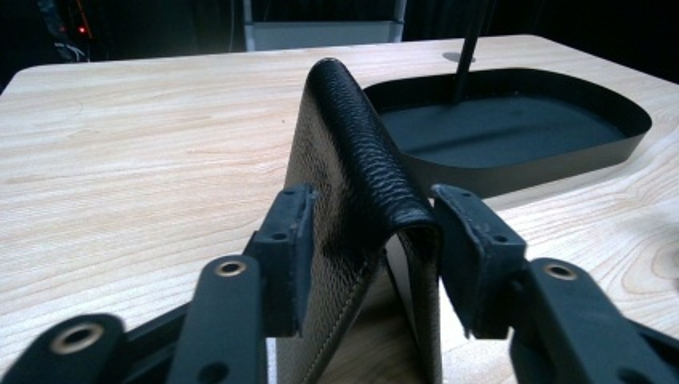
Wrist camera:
Prompt: Does the black wallet @ 361,208 fall at a range of less than 210 millimetres from the camera?
Response: yep

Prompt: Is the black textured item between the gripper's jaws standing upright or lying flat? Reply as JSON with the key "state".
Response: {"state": "upright"}

Prompt: How much further away from here is the spot at 23,330 than the spot at 396,224?
Response: 80 millimetres

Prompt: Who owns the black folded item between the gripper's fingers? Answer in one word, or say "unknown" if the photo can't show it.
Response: Unknown

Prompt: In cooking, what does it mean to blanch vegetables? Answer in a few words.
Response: Boil briefly, then cool quickly

Prompt: Please tell me the depth of the spot at 218,28 as seen from the camera.
Response: 1700 millimetres

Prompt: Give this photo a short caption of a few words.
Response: Gripper around a black wallet

